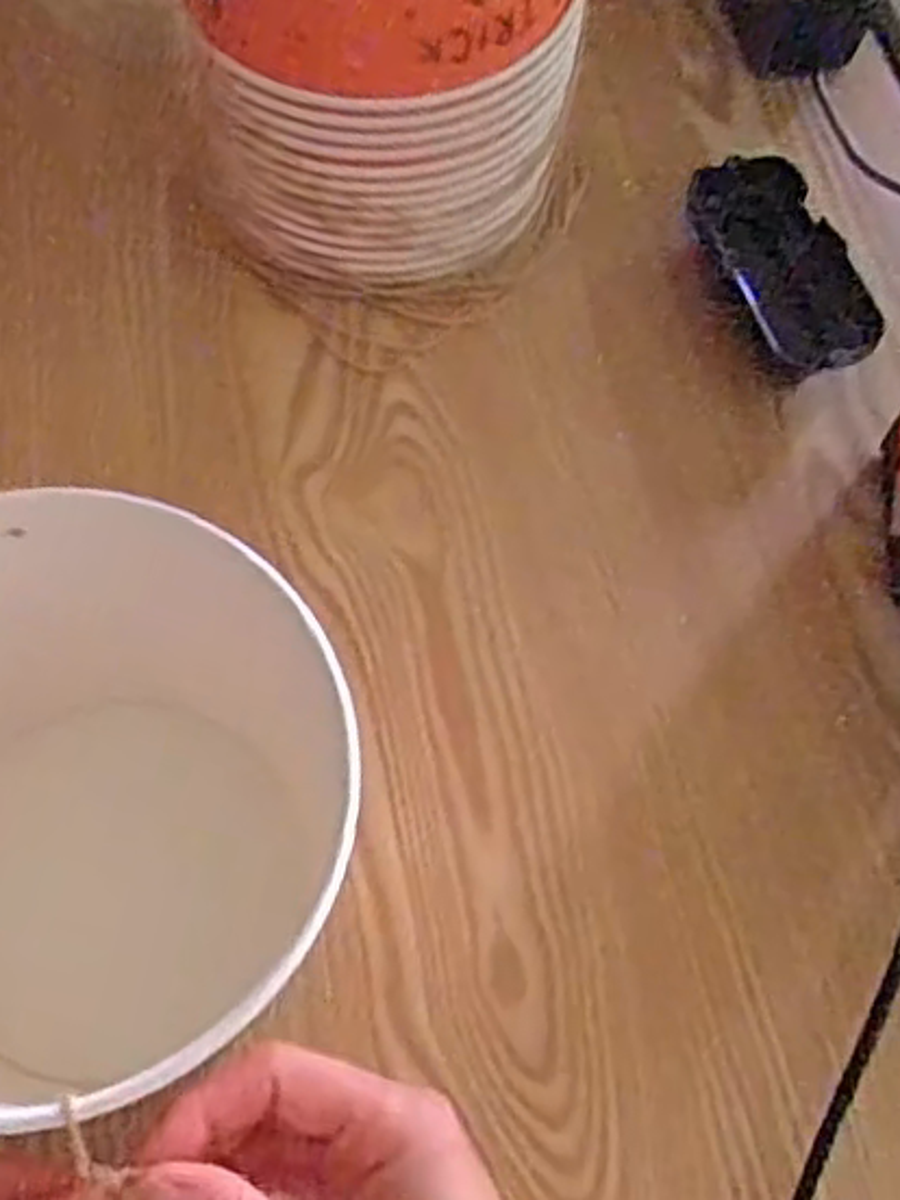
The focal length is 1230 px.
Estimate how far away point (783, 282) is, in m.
0.524
